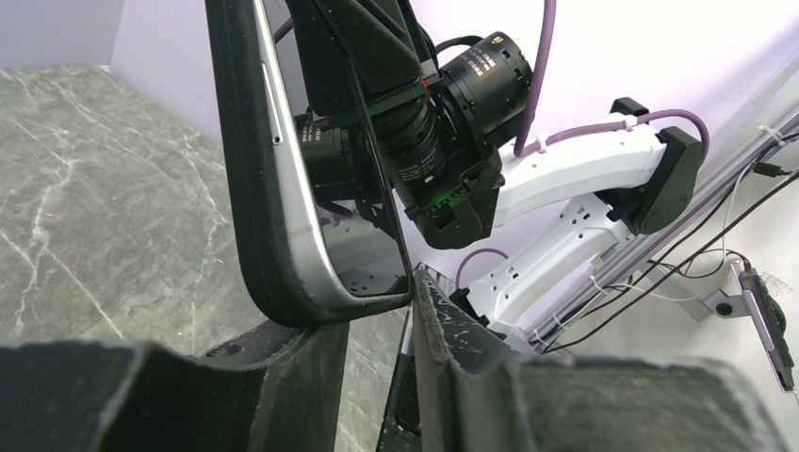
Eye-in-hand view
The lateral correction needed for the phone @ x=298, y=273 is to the left.
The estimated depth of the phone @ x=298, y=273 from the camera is 81 mm.
